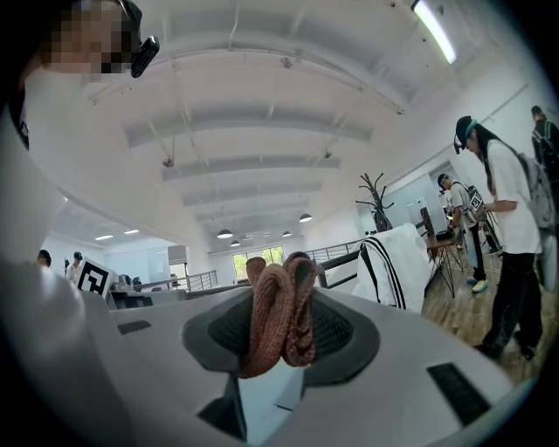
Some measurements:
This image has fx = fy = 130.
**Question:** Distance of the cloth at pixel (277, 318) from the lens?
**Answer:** approx. 0.08 metres

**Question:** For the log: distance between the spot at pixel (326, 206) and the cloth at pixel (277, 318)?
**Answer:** approx. 5.63 metres

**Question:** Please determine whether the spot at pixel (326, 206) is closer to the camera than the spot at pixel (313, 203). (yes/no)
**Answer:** yes

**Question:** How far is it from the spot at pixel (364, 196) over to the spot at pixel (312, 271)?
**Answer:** approx. 4.38 metres

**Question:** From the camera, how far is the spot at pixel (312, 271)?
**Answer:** approx. 0.10 metres

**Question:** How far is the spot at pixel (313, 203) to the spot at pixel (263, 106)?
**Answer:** approx. 4.74 metres

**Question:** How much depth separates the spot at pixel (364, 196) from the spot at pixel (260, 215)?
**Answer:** approx. 2.30 metres

